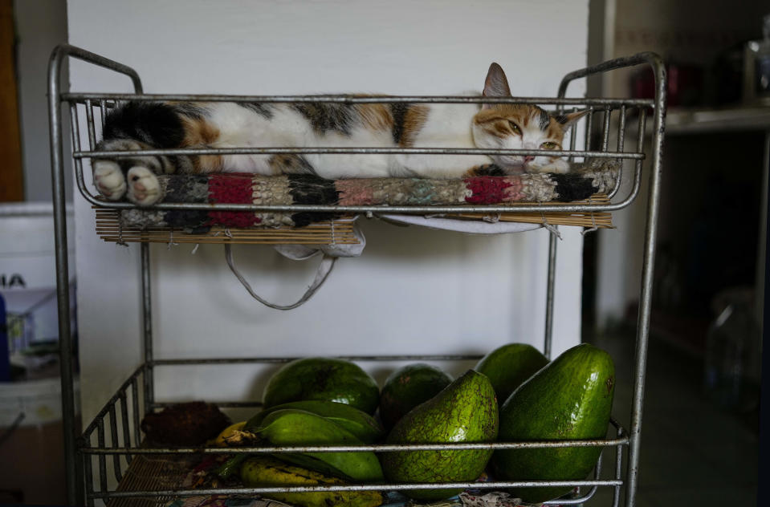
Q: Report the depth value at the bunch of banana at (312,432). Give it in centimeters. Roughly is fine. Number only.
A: 80
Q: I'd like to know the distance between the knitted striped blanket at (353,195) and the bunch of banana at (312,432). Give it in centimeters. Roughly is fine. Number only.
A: 23
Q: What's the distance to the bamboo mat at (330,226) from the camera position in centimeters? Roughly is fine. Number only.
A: 76
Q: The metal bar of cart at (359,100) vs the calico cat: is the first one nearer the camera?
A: yes
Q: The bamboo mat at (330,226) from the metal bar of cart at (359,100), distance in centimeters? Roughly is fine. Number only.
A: 12
